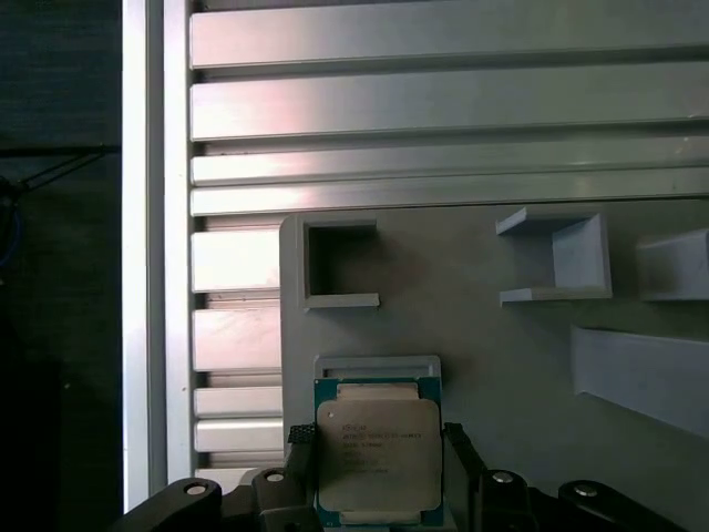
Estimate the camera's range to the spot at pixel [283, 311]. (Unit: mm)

217

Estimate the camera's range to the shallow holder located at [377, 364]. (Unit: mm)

203

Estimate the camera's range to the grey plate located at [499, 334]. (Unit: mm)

213

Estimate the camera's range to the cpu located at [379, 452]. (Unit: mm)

150

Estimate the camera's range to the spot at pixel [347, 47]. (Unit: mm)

232

